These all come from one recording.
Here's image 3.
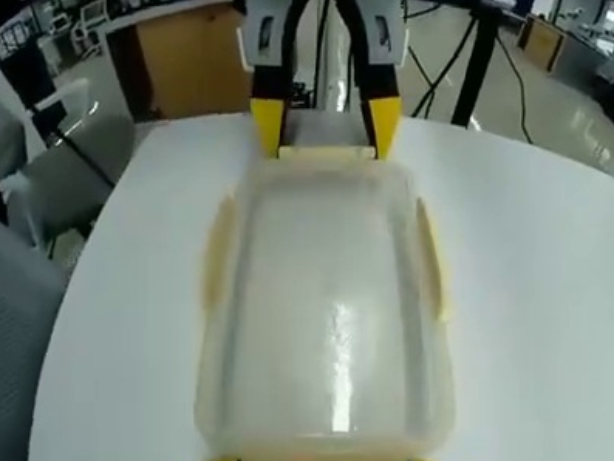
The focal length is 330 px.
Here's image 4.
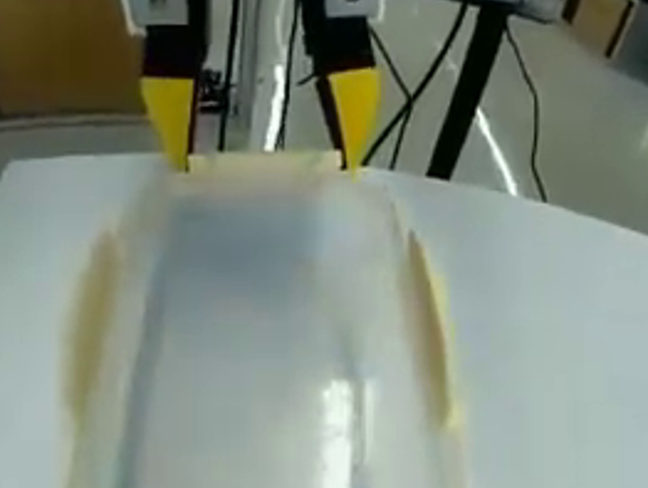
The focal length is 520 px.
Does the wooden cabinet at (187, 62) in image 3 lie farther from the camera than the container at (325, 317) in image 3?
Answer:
yes
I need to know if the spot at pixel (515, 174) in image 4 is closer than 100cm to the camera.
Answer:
no
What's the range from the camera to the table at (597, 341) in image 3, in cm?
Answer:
15.9cm.
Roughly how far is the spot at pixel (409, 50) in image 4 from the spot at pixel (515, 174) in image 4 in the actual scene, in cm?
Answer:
About 105.7cm apart.
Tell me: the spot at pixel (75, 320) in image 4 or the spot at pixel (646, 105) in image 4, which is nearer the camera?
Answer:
It's the spot at pixel (75, 320) in image 4.
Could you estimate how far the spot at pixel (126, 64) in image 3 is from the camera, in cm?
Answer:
It's roughly 147.9cm from the lens.
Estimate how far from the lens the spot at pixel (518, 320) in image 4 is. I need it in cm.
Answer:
The camera is 31.8cm from the spot at pixel (518, 320) in image 4.
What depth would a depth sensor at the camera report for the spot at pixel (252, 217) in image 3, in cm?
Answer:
The spot at pixel (252, 217) in image 3 sits about 18.2cm away.
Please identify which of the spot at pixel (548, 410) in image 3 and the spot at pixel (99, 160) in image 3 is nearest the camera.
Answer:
It's the spot at pixel (548, 410) in image 3.
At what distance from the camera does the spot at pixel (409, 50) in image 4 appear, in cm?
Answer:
It's 268.1cm away.
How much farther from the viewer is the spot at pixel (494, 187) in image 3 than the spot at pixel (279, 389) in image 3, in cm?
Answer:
I'd say 13.1cm.
